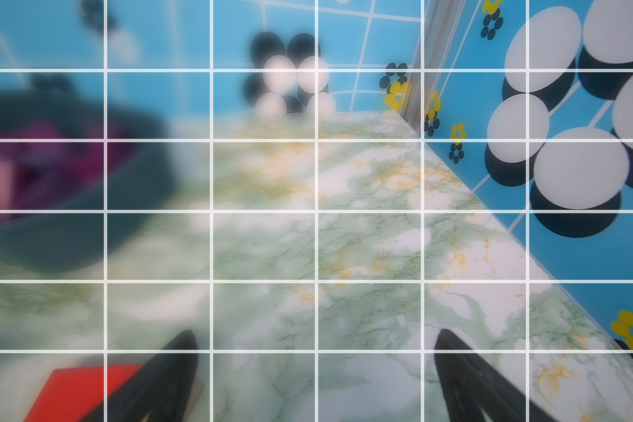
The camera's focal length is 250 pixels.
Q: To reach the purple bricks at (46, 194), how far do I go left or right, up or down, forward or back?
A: 20.7 cm to the left, 0.8 cm up, 11.0 cm forward
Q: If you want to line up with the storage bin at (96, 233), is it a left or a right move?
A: left
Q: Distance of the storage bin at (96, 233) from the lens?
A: 18.9 cm
